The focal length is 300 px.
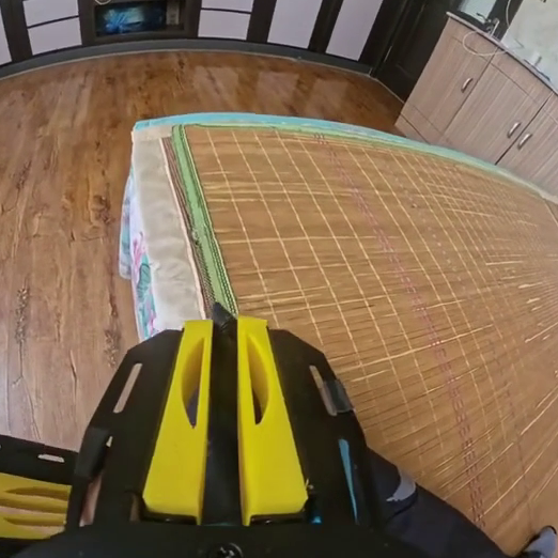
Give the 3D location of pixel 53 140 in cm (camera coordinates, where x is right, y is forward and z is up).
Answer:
(-131.2, 141.6, 91.8)

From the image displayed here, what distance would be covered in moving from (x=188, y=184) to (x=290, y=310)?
0.222m

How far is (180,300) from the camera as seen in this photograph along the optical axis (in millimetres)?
297

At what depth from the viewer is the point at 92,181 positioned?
130.8 centimetres

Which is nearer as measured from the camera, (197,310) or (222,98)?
(197,310)

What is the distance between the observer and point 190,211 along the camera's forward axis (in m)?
0.367

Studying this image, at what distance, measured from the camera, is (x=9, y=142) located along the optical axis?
1.336 meters

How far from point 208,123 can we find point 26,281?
102.5 cm

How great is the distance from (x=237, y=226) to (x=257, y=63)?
317.9 centimetres

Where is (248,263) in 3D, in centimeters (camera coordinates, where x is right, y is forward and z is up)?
(-3.5, 34.9, 1.9)

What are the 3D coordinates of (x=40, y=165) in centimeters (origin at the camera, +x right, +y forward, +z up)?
(-128.2, 128.3, 70.3)

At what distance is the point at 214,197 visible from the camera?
1.289 ft

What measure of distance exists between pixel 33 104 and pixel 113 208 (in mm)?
1529

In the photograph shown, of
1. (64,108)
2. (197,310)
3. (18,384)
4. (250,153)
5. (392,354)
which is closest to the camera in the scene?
(197,310)

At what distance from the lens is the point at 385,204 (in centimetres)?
50.8

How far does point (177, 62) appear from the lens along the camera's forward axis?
235.4 centimetres

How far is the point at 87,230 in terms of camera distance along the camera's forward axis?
1.145m

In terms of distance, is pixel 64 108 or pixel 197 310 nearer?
pixel 197 310

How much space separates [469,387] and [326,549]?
427 mm

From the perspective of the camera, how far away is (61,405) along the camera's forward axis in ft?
2.458

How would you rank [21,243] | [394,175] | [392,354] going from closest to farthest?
1. [392,354]
2. [394,175]
3. [21,243]

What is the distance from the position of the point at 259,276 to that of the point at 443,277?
1.022ft

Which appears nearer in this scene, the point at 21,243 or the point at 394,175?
the point at 394,175
